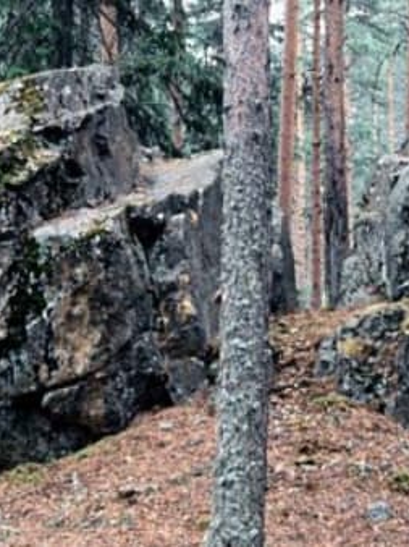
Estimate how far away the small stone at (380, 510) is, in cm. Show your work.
Edge pixels: (365, 512), (392, 511)
True span ≈ 17.9 cm
Span in the image = √((392 − 365)² + (512 − 511)²) = 27 px
Focal length ≈ 910 px
Distance = focal length × true span / span in the image = 910 × 17.9 / 27 = 603.3 cm
